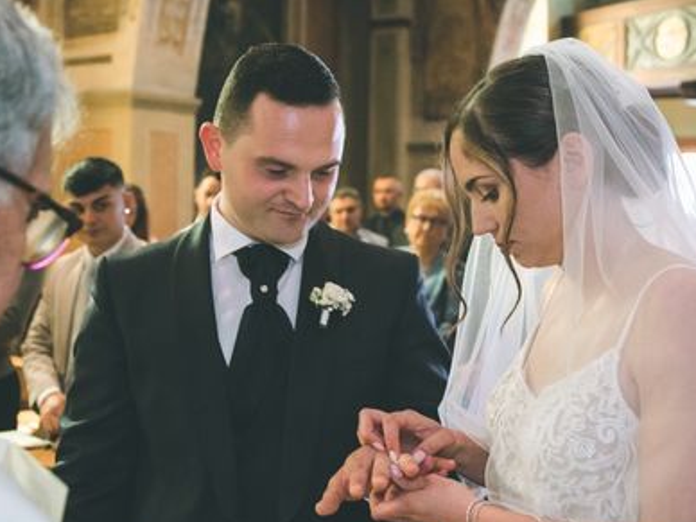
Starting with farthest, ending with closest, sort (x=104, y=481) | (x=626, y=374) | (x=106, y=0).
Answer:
(x=106, y=0) → (x=104, y=481) → (x=626, y=374)

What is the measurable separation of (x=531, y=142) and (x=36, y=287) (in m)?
2.52

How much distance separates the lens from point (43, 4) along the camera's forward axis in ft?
25.9

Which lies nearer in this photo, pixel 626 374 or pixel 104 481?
pixel 626 374

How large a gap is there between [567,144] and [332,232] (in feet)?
2.10

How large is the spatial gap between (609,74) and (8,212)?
1.27m

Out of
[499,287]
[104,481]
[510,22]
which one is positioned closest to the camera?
[104,481]

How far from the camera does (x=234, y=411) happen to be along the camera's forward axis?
2037mm

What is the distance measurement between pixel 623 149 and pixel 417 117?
34.9 ft

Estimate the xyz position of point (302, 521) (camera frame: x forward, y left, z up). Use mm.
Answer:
(1990, 90, -511)

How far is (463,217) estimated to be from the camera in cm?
210

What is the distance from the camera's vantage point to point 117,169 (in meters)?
4.48

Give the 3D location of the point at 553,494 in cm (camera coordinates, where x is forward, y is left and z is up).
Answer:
(178, -35, -40)

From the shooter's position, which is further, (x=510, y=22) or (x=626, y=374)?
(x=510, y=22)

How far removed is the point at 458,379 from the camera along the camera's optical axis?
7.79 feet

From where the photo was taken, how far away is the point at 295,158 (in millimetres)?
2167

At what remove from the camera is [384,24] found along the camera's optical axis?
40.6 ft

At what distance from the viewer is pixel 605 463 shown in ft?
5.71

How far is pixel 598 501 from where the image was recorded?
5.72ft

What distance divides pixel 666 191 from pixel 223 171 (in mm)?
937

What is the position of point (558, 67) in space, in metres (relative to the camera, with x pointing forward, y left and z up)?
(1.92, -0.39, 0.36)

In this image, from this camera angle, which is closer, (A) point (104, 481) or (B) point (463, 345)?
(A) point (104, 481)

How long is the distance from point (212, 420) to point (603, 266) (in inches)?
31.2
